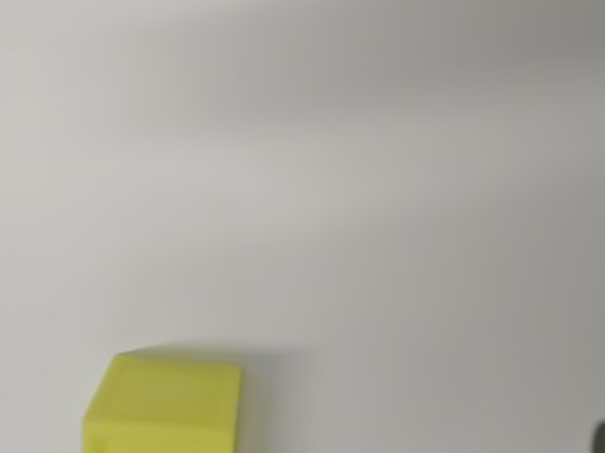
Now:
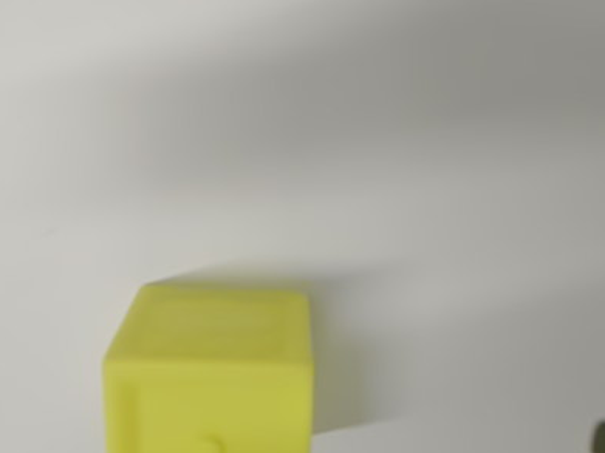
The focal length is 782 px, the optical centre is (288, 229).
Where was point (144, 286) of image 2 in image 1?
[117, 356]
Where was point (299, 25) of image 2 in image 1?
[242, 172]
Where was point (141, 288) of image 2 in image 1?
[114, 357]
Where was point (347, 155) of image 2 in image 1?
[274, 266]
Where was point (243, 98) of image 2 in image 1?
[198, 221]
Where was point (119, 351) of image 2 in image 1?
[95, 413]
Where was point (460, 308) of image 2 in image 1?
[355, 383]
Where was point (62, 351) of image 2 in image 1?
[50, 401]
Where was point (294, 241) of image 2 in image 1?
[232, 327]
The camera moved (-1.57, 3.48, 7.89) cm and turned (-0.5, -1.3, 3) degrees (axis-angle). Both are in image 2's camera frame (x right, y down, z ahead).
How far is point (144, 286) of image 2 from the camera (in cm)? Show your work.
Match in image 1: (117, 356)
Lens distortion: small
With the camera's turn undone = (117, 356) rotated by (0.5, 1.3, -3) degrees = (142, 357)
Shift in y = 357 - 286 = 71 px
Pixels from centre = 357 - 229 = 128 px
Depth = (focal length * move down - pixels from centre * move ahead) / shift = (782 * 3.48 - 128 * 7.89) / 71 = (2721.36 - 1009.92) / 71 = 1711.44 / 71 = 24.1 cm
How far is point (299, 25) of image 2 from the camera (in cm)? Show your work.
Match in image 1: (242, 172)
Lens distortion: small
With the camera's turn undone = (242, 172) rotated by (0.5, 1.3, -3) degrees = (257, 167)
Shift in y = 167 - 25 = 142 px
Pixels from centre = 167 - 229 = -62 px
Depth = (focal length * move down - pixels from centre * move ahead) / shift = (782 * 3.48 - (-62) * 7.89) / 142 = (2721.36 - (-489.18)) / 142 = 3210.54 / 142 = 22.6 cm
